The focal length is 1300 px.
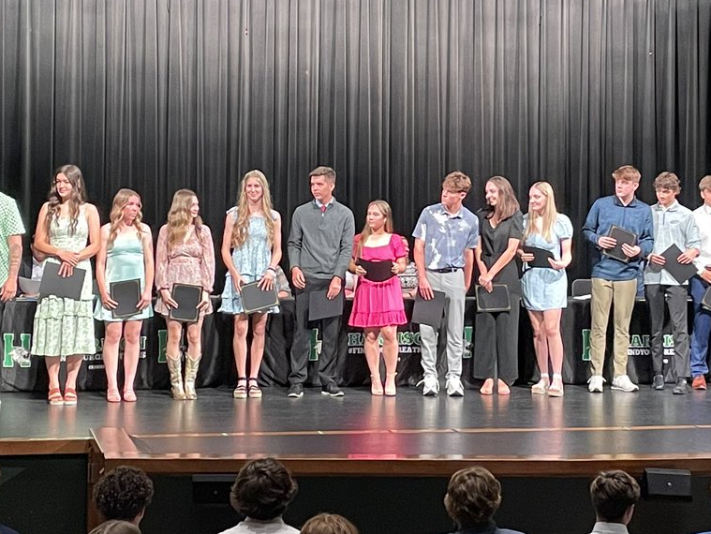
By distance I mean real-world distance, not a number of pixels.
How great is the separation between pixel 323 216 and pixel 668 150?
4.64 meters

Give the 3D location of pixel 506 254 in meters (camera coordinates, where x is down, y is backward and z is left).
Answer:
(-0.09, -9.46, -1.10)

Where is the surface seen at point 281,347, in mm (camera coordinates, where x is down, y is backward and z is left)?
(624, -10138, 576)

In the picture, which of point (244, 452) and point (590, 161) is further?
point (590, 161)

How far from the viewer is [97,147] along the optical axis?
11583 millimetres

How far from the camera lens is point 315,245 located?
9305 mm

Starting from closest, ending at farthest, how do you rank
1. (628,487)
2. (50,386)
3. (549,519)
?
(628,487)
(549,519)
(50,386)

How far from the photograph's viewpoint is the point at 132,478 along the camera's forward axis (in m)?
4.28

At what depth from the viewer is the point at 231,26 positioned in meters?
11.9

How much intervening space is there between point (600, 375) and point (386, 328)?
177cm

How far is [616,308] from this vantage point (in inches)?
382

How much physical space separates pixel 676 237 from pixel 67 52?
5.49 meters

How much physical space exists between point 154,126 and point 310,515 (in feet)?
20.9

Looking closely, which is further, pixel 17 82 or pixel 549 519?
pixel 17 82

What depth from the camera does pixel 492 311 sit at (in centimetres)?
958

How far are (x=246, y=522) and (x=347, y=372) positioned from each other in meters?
6.15

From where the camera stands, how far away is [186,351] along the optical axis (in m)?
9.25

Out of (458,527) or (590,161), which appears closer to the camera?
(458,527)

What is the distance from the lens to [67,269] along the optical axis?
8.56 meters

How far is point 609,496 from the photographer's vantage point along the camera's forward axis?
4.37 metres

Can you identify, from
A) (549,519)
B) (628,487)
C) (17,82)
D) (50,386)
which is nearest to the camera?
(628,487)

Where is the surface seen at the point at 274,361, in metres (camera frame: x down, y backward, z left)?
(0.74, -10.18, 0.64)

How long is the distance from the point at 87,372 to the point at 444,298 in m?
2.81
